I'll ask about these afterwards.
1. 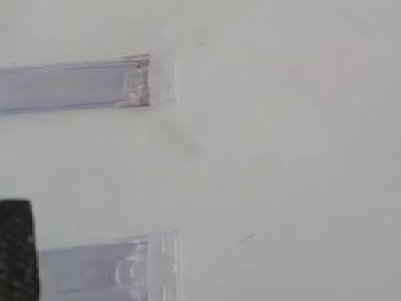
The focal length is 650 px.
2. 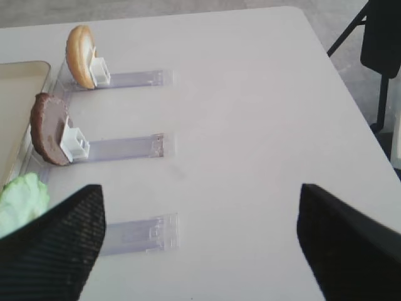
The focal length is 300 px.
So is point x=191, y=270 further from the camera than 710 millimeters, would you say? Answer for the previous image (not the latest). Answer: no
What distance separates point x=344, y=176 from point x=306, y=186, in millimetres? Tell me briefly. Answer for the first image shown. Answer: The straight-line distance between point x=344, y=176 and point x=306, y=186 is 23 millimeters.
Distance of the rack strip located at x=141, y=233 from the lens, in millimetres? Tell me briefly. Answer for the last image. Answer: The camera is separated from the rack strip located at x=141, y=233 by 341 millimeters.
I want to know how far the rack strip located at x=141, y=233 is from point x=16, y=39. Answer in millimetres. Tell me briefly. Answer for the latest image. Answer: The rack strip located at x=141, y=233 and point x=16, y=39 sit about 496 millimeters from each other.
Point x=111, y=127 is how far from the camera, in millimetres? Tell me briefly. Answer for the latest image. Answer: The distance between the lens and point x=111, y=127 is 447 millimeters.
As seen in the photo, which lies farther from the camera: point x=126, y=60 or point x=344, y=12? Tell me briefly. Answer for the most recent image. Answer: Comparing point x=126, y=60 with point x=344, y=12, the object at greater depth is point x=344, y=12.
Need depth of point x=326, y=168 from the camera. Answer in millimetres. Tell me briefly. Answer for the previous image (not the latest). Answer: From the lens, point x=326, y=168 is about 368 millimeters away.
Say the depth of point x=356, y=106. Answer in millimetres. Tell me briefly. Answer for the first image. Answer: Point x=356, y=106 sits 390 millimeters from the camera.
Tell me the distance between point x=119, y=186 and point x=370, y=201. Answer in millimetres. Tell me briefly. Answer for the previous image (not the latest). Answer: Straight-line distance, point x=119, y=186 to point x=370, y=201: 139 millimeters.
